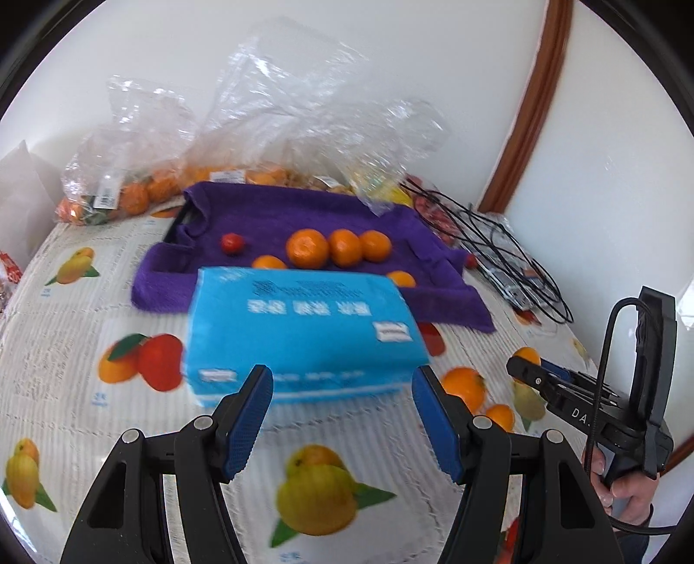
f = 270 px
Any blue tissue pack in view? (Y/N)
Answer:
Y
